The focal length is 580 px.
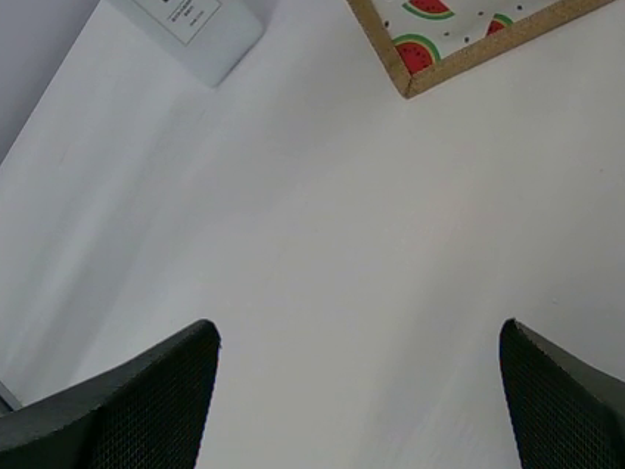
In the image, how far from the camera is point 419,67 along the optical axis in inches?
15.39

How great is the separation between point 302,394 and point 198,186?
220mm

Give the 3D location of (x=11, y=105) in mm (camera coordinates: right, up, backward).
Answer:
(-364, 155, -739)

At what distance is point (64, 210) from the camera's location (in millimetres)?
611

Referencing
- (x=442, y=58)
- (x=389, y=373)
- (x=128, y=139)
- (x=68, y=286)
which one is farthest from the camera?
(x=128, y=139)

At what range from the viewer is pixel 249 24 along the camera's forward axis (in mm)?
516

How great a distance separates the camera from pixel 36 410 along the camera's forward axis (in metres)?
0.091

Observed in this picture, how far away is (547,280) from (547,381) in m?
0.206

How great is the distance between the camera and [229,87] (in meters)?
0.533

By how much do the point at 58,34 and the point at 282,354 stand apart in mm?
578

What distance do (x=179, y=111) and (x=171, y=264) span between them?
0.164 metres

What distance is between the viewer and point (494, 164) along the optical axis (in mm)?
347

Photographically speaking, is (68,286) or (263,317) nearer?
(263,317)

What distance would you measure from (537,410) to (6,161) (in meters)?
0.760

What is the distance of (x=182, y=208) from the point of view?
501 millimetres

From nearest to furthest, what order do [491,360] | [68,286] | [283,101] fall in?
[491,360] → [283,101] → [68,286]

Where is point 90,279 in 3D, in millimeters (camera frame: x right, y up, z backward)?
(-198, -41, -535)

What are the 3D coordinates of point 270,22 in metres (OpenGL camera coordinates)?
(-0.037, 0.192, -0.539)

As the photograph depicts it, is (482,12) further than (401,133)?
No

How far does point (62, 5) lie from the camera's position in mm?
750

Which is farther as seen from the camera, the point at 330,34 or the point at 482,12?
the point at 330,34

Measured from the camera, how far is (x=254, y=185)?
1.512ft

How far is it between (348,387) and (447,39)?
8.99 inches
